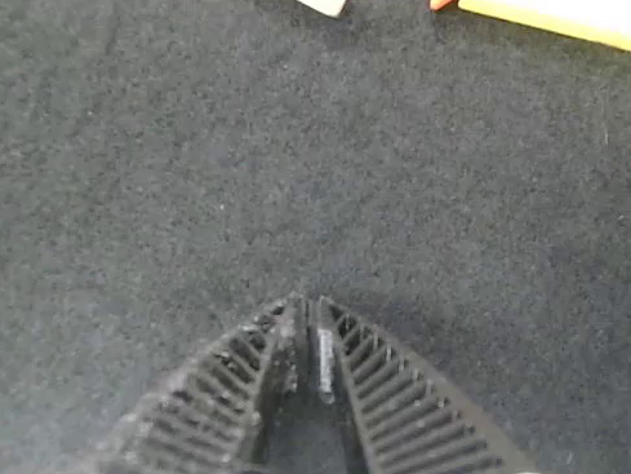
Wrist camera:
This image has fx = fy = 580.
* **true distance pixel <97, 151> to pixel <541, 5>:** 112 millimeters
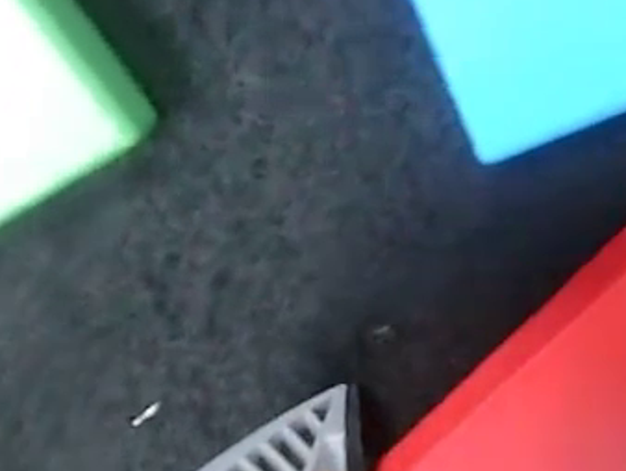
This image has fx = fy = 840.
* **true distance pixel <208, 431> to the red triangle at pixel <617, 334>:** 57 millimeters
